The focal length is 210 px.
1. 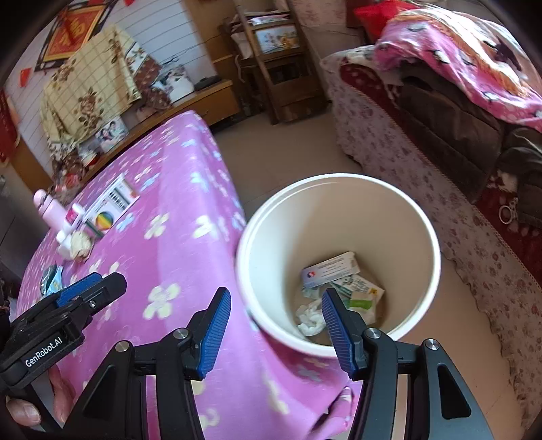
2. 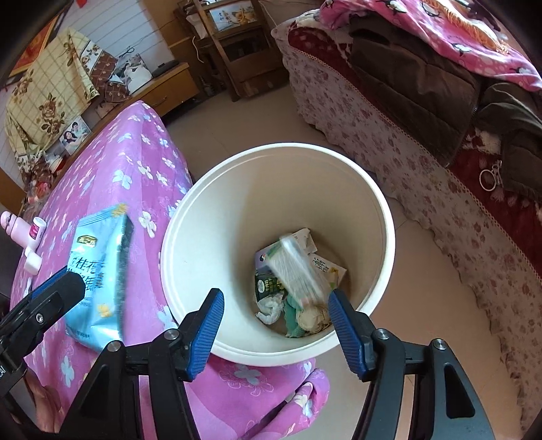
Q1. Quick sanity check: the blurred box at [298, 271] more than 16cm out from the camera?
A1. yes

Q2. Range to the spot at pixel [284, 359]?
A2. The depth is 15.2cm.

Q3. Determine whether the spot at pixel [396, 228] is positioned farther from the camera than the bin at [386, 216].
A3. yes

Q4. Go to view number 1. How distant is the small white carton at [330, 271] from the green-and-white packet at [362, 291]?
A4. Approximately 8.4cm.

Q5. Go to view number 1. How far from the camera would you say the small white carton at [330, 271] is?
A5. The camera is 44.0cm from the small white carton at [330, 271].

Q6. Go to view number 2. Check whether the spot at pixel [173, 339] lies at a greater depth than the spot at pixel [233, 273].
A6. no

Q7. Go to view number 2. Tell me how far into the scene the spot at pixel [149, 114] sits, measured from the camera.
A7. About 48.5cm from the camera.

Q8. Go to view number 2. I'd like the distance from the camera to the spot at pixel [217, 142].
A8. Around 95.5cm.

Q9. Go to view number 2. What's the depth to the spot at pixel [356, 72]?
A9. 29.7cm, roughly.

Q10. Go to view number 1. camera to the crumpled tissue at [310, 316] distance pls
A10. Maybe 41.4cm.

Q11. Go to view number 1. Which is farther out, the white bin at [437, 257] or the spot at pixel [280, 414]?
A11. Farther: the white bin at [437, 257]

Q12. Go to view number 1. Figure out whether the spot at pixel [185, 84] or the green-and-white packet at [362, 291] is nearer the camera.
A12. The green-and-white packet at [362, 291] is nearer the lens.

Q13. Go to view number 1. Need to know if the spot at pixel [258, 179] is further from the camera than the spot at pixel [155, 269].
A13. yes

